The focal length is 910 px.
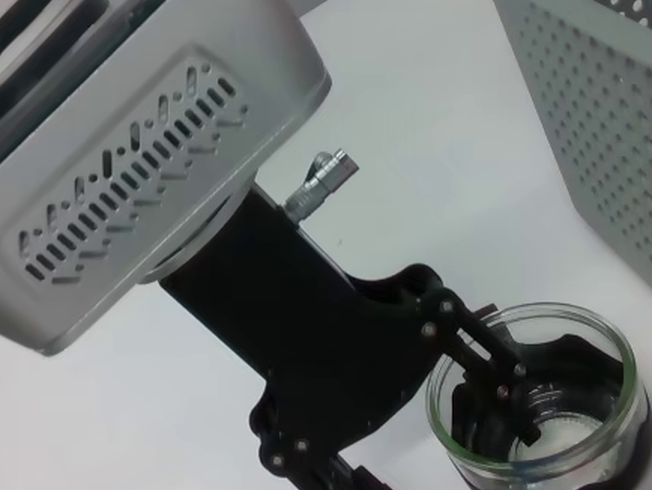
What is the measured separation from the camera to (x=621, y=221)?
0.37 m

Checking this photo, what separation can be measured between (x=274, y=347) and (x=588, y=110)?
0.15 meters

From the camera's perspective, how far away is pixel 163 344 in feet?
1.70

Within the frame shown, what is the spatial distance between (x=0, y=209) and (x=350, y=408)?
0.13 m

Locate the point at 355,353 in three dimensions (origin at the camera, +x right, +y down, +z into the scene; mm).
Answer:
(9, 32, 269)

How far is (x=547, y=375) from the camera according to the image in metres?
0.38

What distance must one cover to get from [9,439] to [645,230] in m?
0.37

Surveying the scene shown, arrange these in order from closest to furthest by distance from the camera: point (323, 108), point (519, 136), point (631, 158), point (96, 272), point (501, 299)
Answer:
point (96, 272) < point (631, 158) < point (501, 299) < point (519, 136) < point (323, 108)

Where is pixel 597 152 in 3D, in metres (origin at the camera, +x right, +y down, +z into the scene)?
(0.102, -0.035, 0.350)

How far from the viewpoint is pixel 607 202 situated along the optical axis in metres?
0.38

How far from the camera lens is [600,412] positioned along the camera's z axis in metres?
0.36

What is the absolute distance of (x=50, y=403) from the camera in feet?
1.73

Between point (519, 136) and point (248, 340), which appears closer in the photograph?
point (248, 340)

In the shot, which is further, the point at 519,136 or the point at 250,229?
the point at 519,136

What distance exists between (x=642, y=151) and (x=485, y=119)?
0.763 ft

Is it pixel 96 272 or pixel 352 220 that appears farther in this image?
pixel 352 220

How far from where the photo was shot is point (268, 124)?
203mm

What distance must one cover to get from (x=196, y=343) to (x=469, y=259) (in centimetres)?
16.0

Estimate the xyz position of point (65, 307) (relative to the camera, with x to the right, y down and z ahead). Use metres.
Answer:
(-0.060, 0.014, 0.209)

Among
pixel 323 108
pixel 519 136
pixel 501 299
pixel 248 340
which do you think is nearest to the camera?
pixel 248 340

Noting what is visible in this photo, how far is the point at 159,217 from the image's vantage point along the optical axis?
20.6cm

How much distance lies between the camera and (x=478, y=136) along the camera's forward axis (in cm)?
52.8

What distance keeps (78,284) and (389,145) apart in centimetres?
37.4
